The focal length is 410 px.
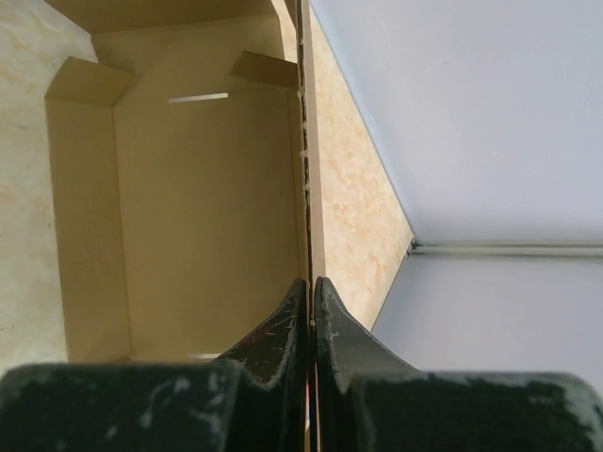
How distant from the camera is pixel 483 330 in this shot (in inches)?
29.18

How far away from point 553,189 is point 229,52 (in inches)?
24.66

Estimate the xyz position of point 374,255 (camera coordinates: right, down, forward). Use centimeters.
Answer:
(14.3, 5.8, 78.8)

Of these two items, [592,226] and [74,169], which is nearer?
[74,169]

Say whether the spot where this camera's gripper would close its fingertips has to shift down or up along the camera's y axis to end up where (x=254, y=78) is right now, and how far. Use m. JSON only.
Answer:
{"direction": "up", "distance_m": 0.153}

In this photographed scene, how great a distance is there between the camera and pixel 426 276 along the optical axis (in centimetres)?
90.9

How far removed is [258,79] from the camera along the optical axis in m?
0.367

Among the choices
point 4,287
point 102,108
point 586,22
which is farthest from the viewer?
point 586,22

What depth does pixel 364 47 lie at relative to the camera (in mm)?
691

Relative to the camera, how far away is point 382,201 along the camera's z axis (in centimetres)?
81.7

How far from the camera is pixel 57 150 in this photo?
0.380 metres

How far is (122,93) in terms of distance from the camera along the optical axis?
1.313 ft

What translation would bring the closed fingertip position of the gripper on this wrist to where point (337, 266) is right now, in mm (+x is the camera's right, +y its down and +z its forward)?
(58, 47, 549)

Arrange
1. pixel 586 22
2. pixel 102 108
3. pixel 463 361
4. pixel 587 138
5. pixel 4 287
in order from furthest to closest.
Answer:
pixel 463 361 > pixel 587 138 > pixel 586 22 > pixel 102 108 > pixel 4 287

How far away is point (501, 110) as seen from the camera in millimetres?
652

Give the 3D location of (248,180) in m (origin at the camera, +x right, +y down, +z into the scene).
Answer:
(-0.049, -0.043, 0.383)

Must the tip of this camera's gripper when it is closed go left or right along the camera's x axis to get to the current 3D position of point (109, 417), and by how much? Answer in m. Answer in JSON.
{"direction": "left", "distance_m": 0.019}

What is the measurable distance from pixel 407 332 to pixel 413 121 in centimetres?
41.8

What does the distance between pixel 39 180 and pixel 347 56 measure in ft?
1.749

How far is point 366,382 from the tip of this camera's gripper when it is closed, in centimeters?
11.6

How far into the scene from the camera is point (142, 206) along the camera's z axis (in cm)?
41.2

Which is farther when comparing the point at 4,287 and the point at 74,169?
the point at 74,169

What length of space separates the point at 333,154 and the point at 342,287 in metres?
0.229

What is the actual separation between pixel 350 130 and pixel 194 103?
0.402m

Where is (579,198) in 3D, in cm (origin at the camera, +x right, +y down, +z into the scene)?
(49.5, -5.0, 69.2)

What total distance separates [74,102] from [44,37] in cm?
5.8

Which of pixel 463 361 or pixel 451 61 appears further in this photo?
pixel 463 361
